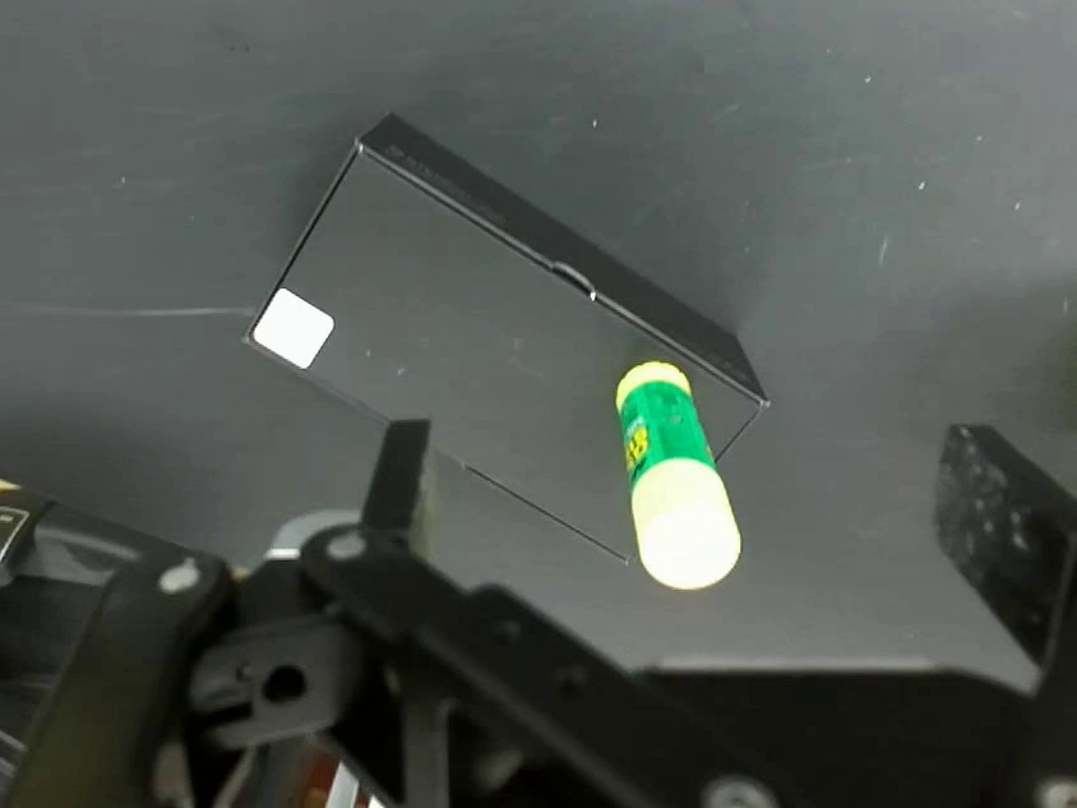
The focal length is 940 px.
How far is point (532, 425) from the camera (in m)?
0.398
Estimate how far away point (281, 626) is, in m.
0.111
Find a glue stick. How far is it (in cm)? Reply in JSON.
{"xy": [689, 538], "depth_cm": 27.9}
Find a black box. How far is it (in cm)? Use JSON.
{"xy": [451, 308], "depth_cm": 37.9}
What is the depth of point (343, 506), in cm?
51.2
